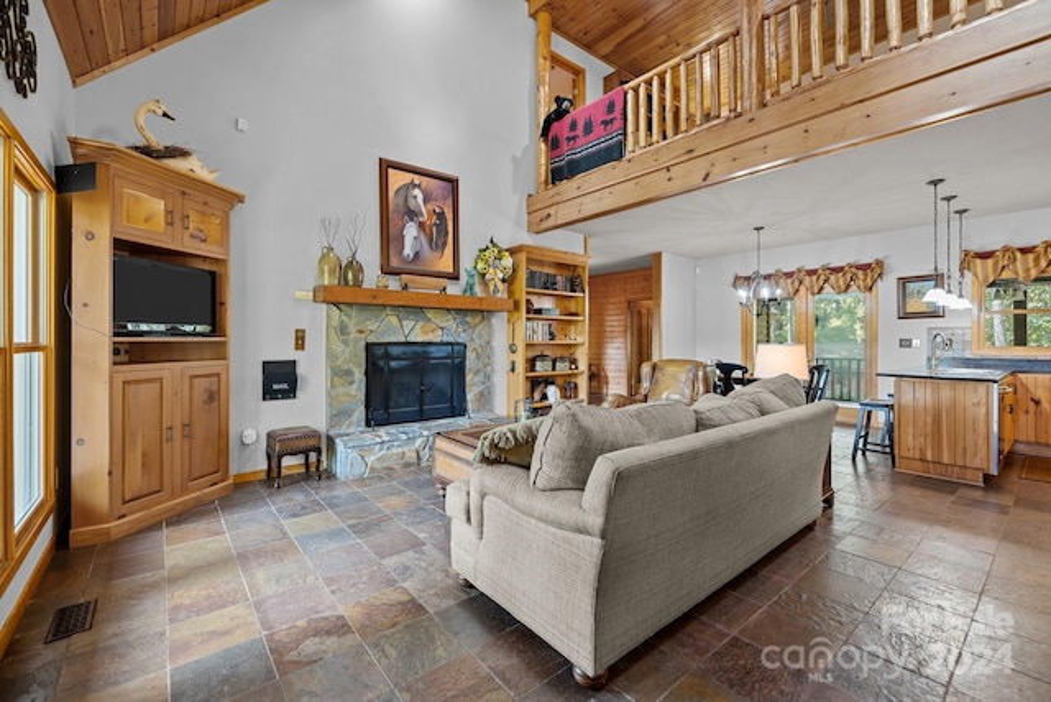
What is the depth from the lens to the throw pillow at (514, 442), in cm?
205.1
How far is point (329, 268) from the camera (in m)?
4.17
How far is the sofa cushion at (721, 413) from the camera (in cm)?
229.5
